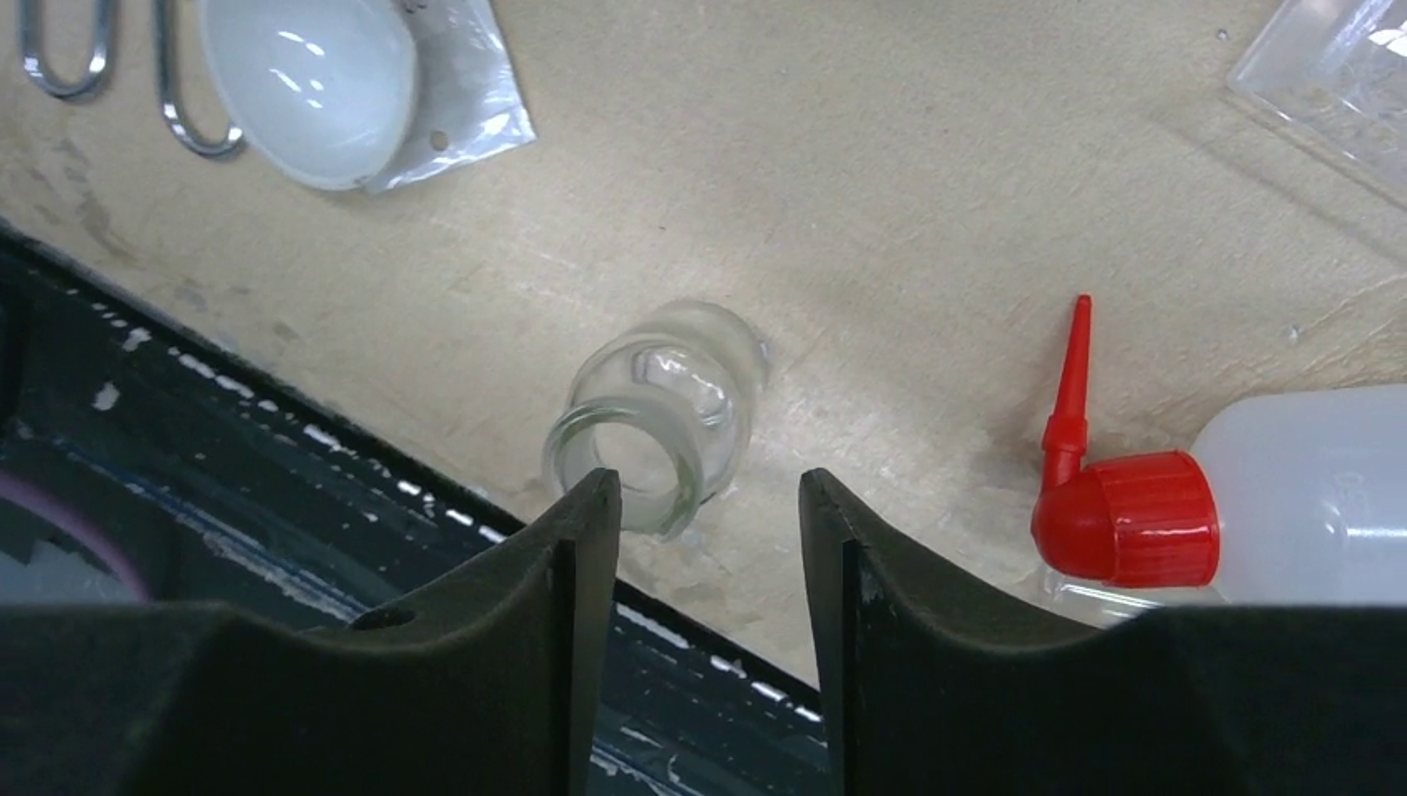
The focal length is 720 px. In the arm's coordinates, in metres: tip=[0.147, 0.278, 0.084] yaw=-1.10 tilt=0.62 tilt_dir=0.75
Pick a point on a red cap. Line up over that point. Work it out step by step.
Red cap: pixel (1129, 519)
Going straight down, the gripper lands at: (735, 433)
Gap right in the image: about 0.095 m
Gap up in the image: about -0.017 m
Image right, in the arm's axes = (cos(yaw), sin(yaw)) = (cos(-1.10), sin(-1.10)) = (0.454, -0.891)
Image up, in the arm's axes = (-sin(yaw), cos(yaw)) = (0.891, 0.454)
Move = gap right * image right + gap up * image up = 0.095 * (0.454, -0.891) + (-0.017) * (0.891, 0.454) = (0.028, -0.092) m
Goal = tip + move = (0.147, 0.278) + (0.028, -0.092) = (0.175, 0.186) m
Distance to move = sqrt(0.028^2 + (-0.092)^2) = 0.096 m
Lined up before the move (within 0.02 m)? 0.096 >= 0.02, so no
